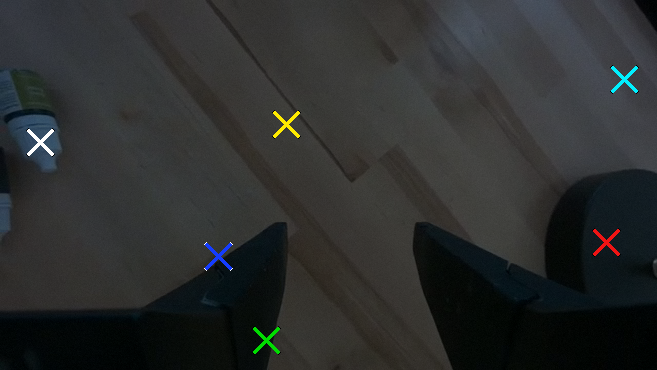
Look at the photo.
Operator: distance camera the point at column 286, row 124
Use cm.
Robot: 20.4
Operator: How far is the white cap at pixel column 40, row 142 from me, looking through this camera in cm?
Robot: 15.2
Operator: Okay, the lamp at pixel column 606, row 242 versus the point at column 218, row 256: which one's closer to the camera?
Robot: point at column 218, row 256
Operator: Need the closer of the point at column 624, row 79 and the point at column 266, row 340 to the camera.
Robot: point at column 266, row 340
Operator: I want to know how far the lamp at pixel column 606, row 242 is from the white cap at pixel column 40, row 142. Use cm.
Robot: 34.0
